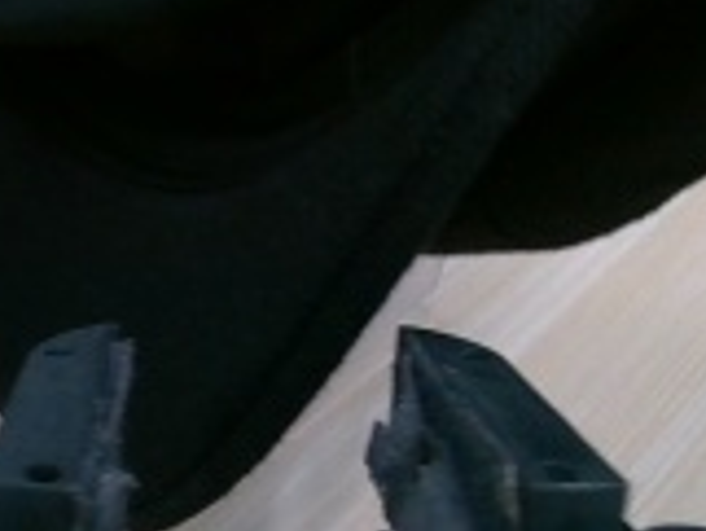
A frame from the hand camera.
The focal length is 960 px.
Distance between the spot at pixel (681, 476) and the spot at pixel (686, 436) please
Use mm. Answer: 15 mm
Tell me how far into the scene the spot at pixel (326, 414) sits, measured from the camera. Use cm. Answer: 27.7 cm
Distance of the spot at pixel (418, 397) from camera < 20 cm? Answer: yes
